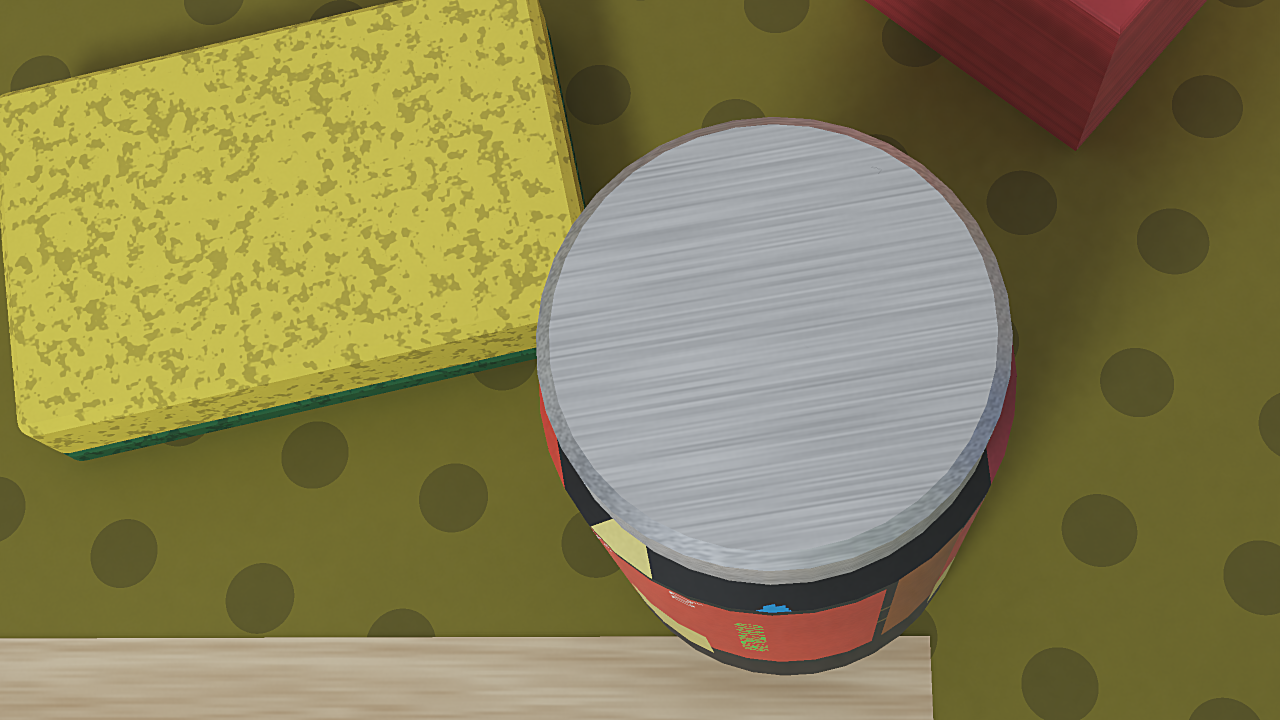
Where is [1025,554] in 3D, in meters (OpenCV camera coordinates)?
(0.073, 0.037, 0.302)

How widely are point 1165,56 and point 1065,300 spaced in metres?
0.057

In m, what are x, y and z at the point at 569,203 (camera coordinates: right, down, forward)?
(-0.013, -0.030, 0.306)

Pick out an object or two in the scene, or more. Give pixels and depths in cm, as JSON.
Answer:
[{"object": "sponge", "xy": [282, 221], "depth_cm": 31.1}]

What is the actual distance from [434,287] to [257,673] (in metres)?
0.083

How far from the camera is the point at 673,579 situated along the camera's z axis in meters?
0.212

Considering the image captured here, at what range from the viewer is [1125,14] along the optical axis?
27.6 cm

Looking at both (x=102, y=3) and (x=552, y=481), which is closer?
(x=552, y=481)

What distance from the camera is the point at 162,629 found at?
0.315 m

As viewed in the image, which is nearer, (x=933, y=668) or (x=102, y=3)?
(x=933, y=668)

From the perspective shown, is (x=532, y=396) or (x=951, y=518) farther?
(x=532, y=396)

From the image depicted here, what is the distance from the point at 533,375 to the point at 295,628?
6.8 centimetres

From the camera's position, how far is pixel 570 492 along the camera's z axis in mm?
218

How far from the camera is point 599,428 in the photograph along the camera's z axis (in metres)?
0.199

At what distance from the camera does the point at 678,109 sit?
1.100ft

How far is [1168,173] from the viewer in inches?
12.60

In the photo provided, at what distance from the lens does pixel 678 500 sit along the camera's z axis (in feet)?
0.642

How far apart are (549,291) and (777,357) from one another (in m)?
0.031
